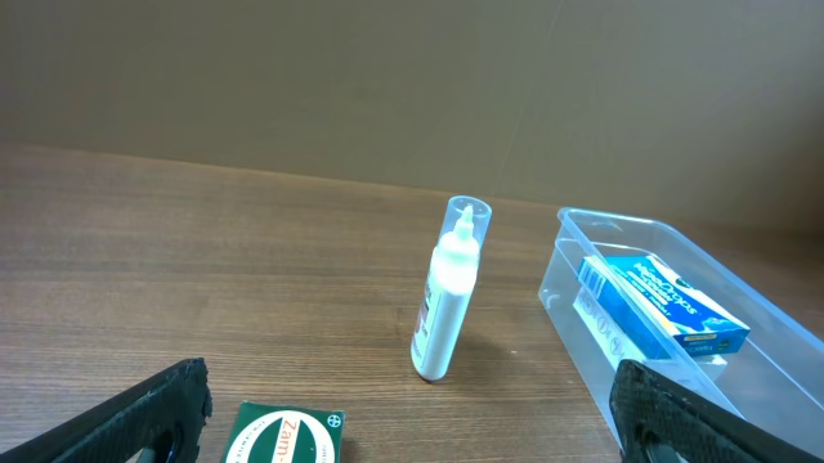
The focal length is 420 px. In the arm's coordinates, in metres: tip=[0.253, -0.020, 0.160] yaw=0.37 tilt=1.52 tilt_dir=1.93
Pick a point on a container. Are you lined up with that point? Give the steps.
Container: at (762, 381)
Spot straight below the gripper: below the picture
Error right in the picture ≈ 0.283 m
Error up in the picture ≈ 0.152 m
Picture right, in the arm's axes = (cos(yaw), sin(yaw)) = (cos(0.37), sin(0.37)) = (0.932, 0.362)
Picture up, in the arm's axes = (-sin(yaw), cos(yaw)) = (-0.362, 0.932)
Move = error right × picture right + error up × picture up = 0.283 × (0.932, 0.362) + 0.152 × (-0.362, 0.932) = (0.209, 0.244) m
Goal = tip + move = (0.253, -0.020) + (0.209, 0.244) = (0.462, 0.224) m
Length of the move = √(0.209² + 0.244²) = 0.321 m
Lined up (within 0.02 m)? 0.321 ≥ 0.02, so no
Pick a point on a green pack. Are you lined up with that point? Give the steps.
Green pack: at (281, 435)
Spot straight below the gripper: below the picture
Error right in the picture ≈ -0.054 m
Error up in the picture ≈ 0.078 m
Picture right, in the arm's axes = (cos(yaw), sin(yaw)) = (cos(0.37), sin(0.37)) = (0.932, 0.362)
Picture up, in the arm's axes = (-sin(yaw), cos(yaw)) = (-0.362, 0.932)
Move = error right × picture right + error up × picture up = -0.054 × (0.932, 0.362) + 0.078 × (-0.362, 0.932) = (-0.079, 0.053) m
Goal = tip + move = (0.253, -0.020) + (-0.079, 0.053) = (0.174, 0.033) m
Length of the move = √((-0.079)² + 0.053²) = 0.095 m
Lined up (within 0.02 m)? 0.095 ≥ 0.02, so no
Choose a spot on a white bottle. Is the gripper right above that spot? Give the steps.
White bottle: at (456, 255)
Spot straight below the gripper: below the picture
Error right in the picture ≈ 0.037 m
Error up in the picture ≈ 0.167 m
Picture right, in the arm's axes = (cos(yaw), sin(yaw)) = (cos(0.37), sin(0.37)) = (0.932, 0.362)
Picture up, in the arm's axes = (-sin(yaw), cos(yaw)) = (-0.362, 0.932)
Move = error right × picture right + error up × picture up = 0.037 × (0.932, 0.362) + 0.167 × (-0.362, 0.932) = (-0.026, 0.169) m
Goal = tip + move = (0.253, -0.020) + (-0.026, 0.169) = (0.227, 0.149) m
Length of the move = √((-0.026)² + 0.169²) = 0.171 m
Lined up (within 0.02 m)? 0.171 ≥ 0.02, so no
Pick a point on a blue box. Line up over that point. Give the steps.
Blue box: at (702, 327)
Spot straight below the gripper: below the picture
Error right in the picture ≈ 0.233 m
Error up in the picture ≈ 0.171 m
Picture right, in the arm's axes = (cos(yaw), sin(yaw)) = (cos(0.37), sin(0.37)) = (0.932, 0.362)
Picture up, in the arm's axes = (-sin(yaw), cos(yaw)) = (-0.362, 0.932)
Move = error right × picture right + error up × picture up = 0.233 × (0.932, 0.362) + 0.171 × (-0.362, 0.932) = (0.155, 0.244) m
Goal = tip + move = (0.253, -0.020) + (0.155, 0.244) = (0.408, 0.224) m
Length of the move = √(0.155² + 0.244²) = 0.289 m
Lined up to begin with (within 0.02 m)? 0.289 ≥ 0.02, so no
